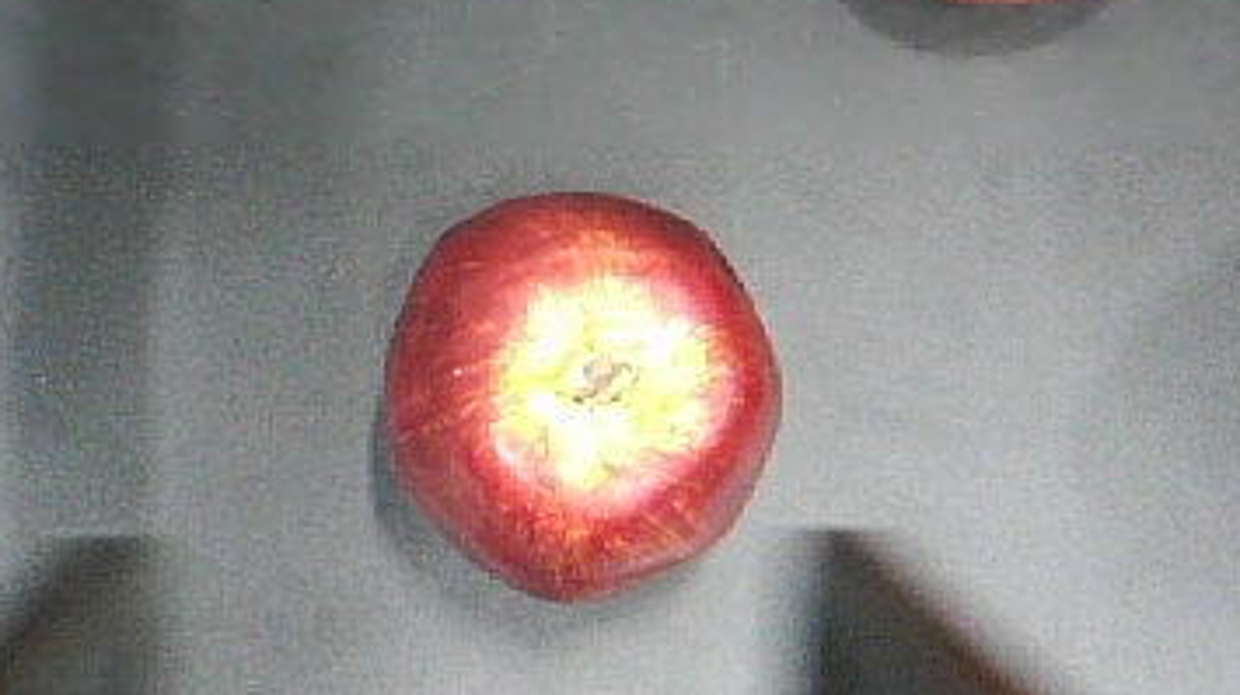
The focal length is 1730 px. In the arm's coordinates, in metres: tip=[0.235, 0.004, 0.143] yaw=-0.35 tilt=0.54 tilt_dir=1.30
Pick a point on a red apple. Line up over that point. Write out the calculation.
Red apple: pixel (585, 385)
Going straight down, the gripper lands at: (499, 583)
Offset right in the picture ≈ 0.015 m
Offset up in the picture ≈ 0.033 m
Picture right, in the arm's axes = (cos(yaw), sin(yaw)) = (cos(-0.35), sin(-0.35)) = (0.939, -0.343)
Picture up, in the arm's axes = (-sin(yaw), cos(yaw)) = (0.343, 0.939)
Move = offset right · picture right + offset up · picture up = 0.015 · (0.939, -0.343) + 0.033 · (0.343, 0.939) = (0.025, 0.026) m
New position = tip + move = (0.235, 0.004) + (0.025, 0.026) = (0.260, 0.030) m
Length of the move = √(0.025² + 0.026²) = 0.036 m
Lined up before the move (within 0.02 m)? 0.036 ≥ 0.02, so no
